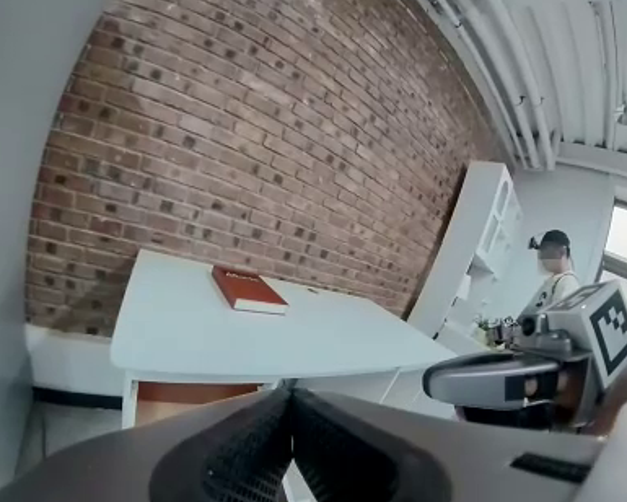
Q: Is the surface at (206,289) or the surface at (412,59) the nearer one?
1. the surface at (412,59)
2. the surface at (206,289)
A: 2
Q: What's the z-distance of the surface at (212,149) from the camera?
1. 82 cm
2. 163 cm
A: 1
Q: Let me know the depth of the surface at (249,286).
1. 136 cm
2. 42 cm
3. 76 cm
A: 3
